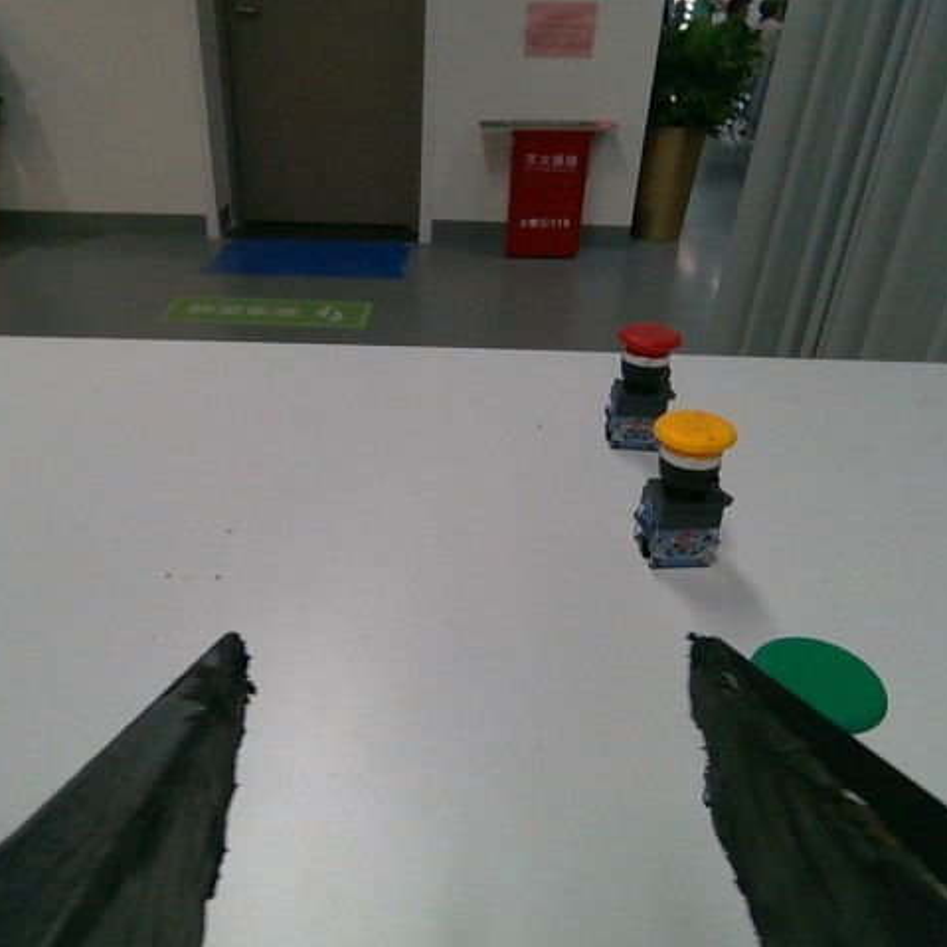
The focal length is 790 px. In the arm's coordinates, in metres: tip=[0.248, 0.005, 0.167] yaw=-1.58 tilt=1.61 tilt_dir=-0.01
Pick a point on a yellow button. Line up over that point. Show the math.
Yellow button: at (690, 489)
Going straight down, the gripper lands: below the picture
Error right in the picture ≈ 0.133 m
Error up in the picture ≈ 0.254 m
Picture right, in the arm's axes = (cos(yaw), sin(yaw)) = (cos(-1.58), sin(-1.58)) = (-0.009, -1.000)
Picture up, in the arm's axes = (-sin(yaw), cos(yaw)) = (1.000, -0.009)
Move = error right × picture right + error up × picture up = 0.133 × (-0.009, -1.000) + 0.254 × (1.000, -0.009) = (0.253, -0.135) m
New position = tip + move = (0.248, 0.005) + (0.253, -0.135) = (0.501, -0.130) m
Distance to move = √(0.253² + (-0.135)²) = 0.287 m
Lined up already (within 0.02 m)? 0.287 ≥ 0.02, so no
